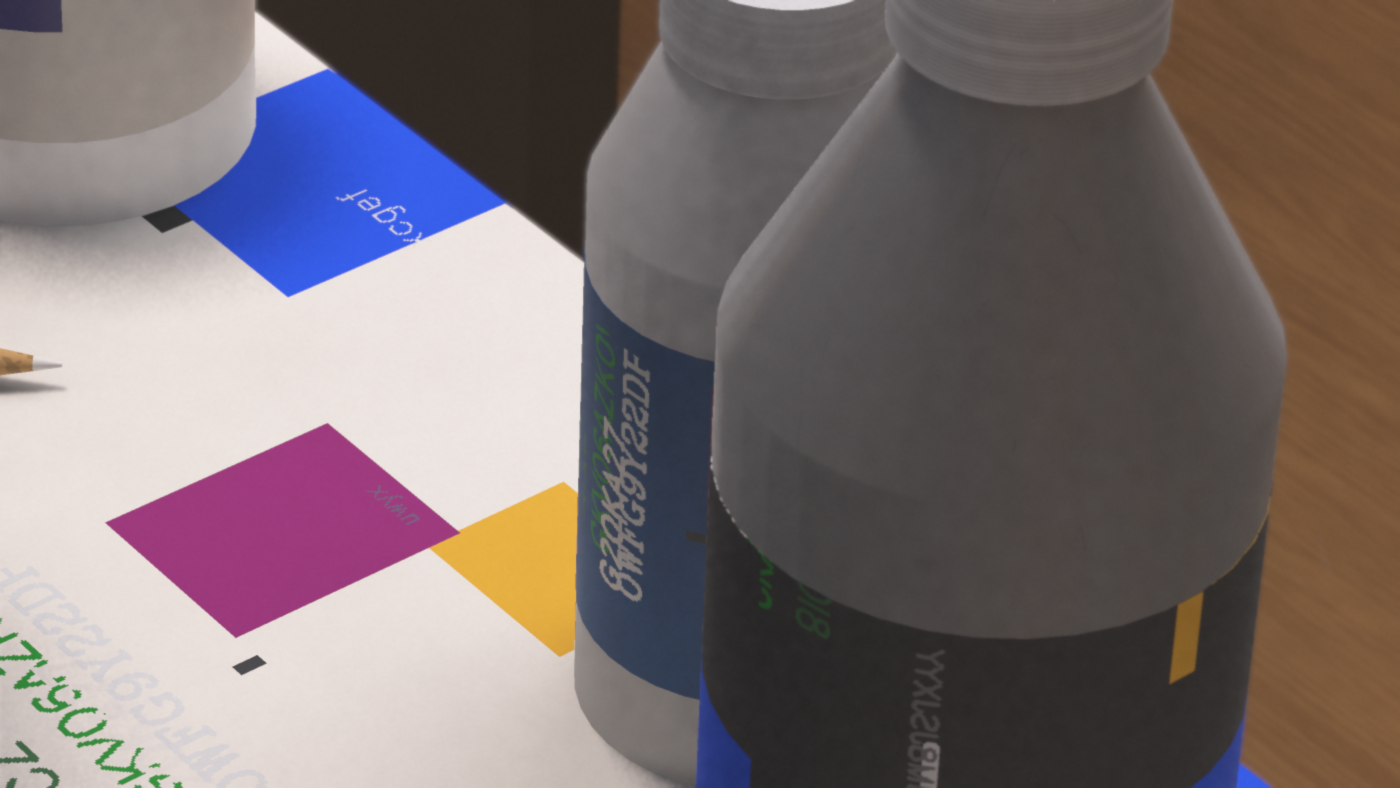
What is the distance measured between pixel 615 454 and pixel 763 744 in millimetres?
98

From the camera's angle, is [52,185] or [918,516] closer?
[918,516]

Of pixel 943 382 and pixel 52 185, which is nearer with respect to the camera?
pixel 943 382

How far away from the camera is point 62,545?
0.782 meters

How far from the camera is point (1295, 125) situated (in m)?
2.384

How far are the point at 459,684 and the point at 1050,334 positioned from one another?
186 mm

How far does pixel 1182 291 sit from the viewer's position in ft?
1.972

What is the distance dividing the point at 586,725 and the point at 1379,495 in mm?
1455

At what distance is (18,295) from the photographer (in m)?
0.828

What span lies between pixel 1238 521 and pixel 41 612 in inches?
8.46

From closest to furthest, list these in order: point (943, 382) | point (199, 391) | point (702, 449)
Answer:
point (943, 382), point (702, 449), point (199, 391)

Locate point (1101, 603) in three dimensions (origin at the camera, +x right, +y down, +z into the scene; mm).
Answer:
(43, 22, 607)

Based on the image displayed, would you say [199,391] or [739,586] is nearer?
[739,586]

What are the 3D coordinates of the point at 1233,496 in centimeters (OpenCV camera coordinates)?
(5.8, 1.1, 61.1)

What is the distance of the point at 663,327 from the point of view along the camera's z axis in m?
0.705

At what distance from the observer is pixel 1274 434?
0.619 m

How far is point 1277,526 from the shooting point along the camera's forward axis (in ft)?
7.108

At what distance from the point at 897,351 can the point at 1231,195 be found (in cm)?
175.7

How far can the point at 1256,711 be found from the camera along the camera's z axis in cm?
207.9

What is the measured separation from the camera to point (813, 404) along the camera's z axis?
0.603 metres

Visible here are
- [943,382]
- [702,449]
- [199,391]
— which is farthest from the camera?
[199,391]

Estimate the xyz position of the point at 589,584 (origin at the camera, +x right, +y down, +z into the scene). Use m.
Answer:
(-0.014, 0.025, 0.743)
